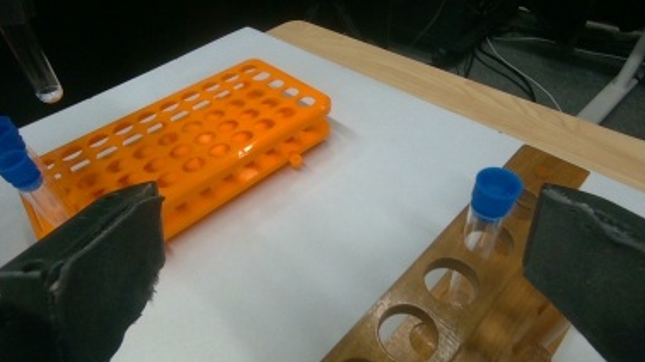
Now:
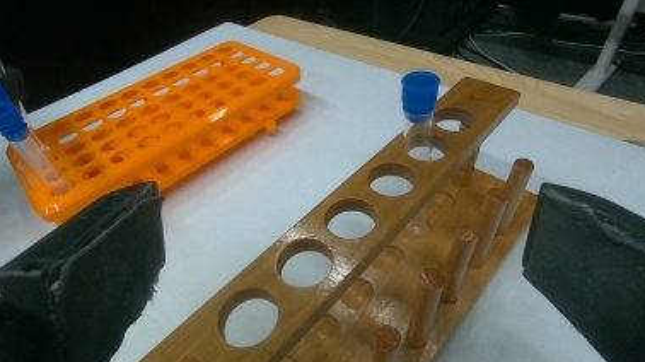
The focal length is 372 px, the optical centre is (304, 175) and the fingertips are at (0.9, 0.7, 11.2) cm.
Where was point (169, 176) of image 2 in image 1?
[188, 216]
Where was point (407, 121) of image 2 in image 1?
[474, 216]
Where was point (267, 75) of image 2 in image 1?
[296, 105]
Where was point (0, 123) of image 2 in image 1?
[13, 175]
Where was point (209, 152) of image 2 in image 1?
[230, 189]
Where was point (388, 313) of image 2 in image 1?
out of view
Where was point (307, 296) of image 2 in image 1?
out of view
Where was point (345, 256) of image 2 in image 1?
out of view
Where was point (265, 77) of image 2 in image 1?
[294, 107]
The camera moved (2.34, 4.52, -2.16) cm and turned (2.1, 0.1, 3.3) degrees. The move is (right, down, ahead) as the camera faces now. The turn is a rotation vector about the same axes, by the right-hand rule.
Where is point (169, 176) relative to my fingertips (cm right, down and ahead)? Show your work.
Same point in image 1: (188, 216)
Lens distortion: small
With the camera's turn undone = (188, 216) rotated by (-2.1, -0.1, -3.3) degrees = (190, 237)
Shift in y = 237 − 176 = 61 px
Pixels from centre = 237 − 175 = 62 px
Depth = (focal length × move down − pixels from centre × move ahead) / shift = (372 × 4.52 − 62 × (-2.16)) / 61 = (1681.44 − (-133.92)) / 61 = 1815.36 / 61 = 29.8 cm
Right of the camera = (x − centre x) × depth / focal length = (169 − 304) × 29.8 / 372 = -10.8 cm
Down from the camera = (y − centre y) × depth / focal length = (176 − 175) × 29.8 / 372 = 0.1 cm
Offset = (right, down, depth) − fingertips = (-10.8, 0.1, 29.8) − (0.9, 0.7, 11.2) = (-11.7, -0.6, 18.6) cm
Between the fingers? no
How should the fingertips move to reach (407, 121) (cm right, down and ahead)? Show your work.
Same point in image 1: (474, 216)
Lens distortion: small
With the camera's turn undone = (474, 216) rotated by (-2.1, -0.1, -3.3) degrees = (476, 220)
Shift in y = 220 − 121 = 99 px
Pixels from centre = 220 − 175 = 45 px
Depth = (focal length × move down − pixels from centre × move ahead) / shift = (372 × 4.52 − 45 × (-2.16)) / 99 = (1681.44 − (-97.2)) / 99 = 1778.64 / 99 = 18.0 cm
Right of the camera = (x − centre x) × depth / focal length = (407 − 304) × 18.0 / 372 = 5.0 cm
Down from the camera = (y − centre y) × depth / focal length = (121 − 175) × 18.0 / 372 = -2.6 cm
Offset = (right, down, depth) − fingertips = (5.0, -2.6, 18.0) − (0.9, 0.7, 11.2) = (4.1, -3.3, 6.8) cm
Between the fingers? no
